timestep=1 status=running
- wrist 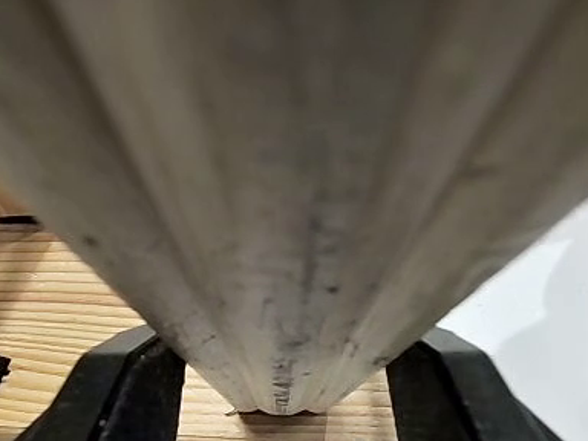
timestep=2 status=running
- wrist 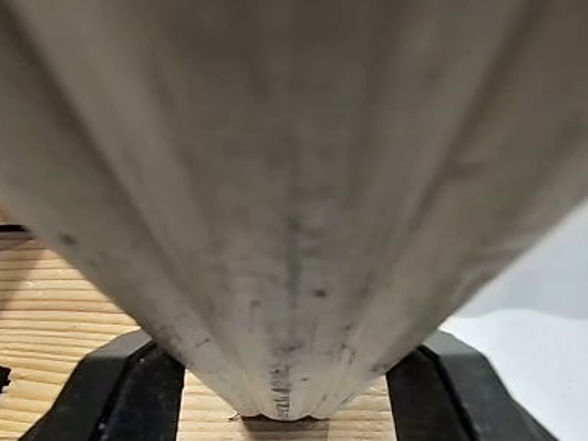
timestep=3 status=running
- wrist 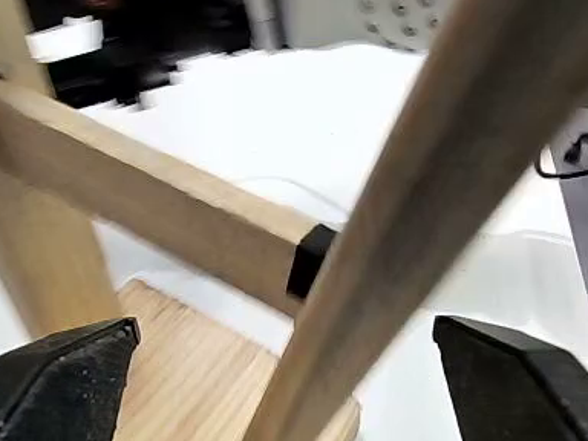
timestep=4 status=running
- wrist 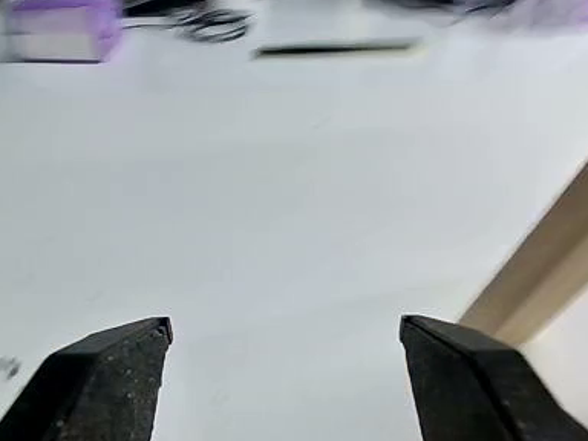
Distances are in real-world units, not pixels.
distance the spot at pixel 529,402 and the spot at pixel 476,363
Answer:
I get 0.9cm.
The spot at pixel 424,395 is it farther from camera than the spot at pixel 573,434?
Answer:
Yes
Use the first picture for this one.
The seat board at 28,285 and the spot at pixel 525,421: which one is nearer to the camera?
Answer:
The spot at pixel 525,421 sits closer.
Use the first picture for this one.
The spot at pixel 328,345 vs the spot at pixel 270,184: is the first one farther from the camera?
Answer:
Yes
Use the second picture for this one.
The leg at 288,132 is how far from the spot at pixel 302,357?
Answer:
roughly 4.3cm
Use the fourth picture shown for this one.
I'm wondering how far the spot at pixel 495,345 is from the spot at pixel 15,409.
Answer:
approx 7.1cm
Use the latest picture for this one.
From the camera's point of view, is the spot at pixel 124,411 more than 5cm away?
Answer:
Yes
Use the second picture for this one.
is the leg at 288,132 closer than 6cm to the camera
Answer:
Yes
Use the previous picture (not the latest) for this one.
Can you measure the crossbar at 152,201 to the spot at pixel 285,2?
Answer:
15.2cm or so.
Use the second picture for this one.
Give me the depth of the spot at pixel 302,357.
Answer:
I'd say 6.9cm.
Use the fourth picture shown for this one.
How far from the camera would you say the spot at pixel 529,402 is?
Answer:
The spot at pixel 529,402 sits about 6.0cm away.
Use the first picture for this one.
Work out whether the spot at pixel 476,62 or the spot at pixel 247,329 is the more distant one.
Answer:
The spot at pixel 247,329 sits farther back.
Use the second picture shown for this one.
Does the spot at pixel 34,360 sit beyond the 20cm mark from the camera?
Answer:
No
